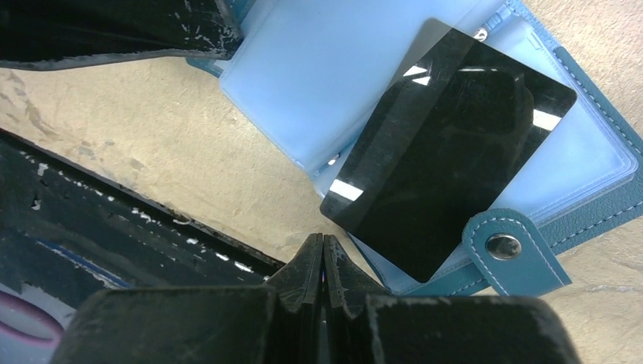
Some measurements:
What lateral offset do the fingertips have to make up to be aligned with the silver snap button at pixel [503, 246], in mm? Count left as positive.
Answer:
-59
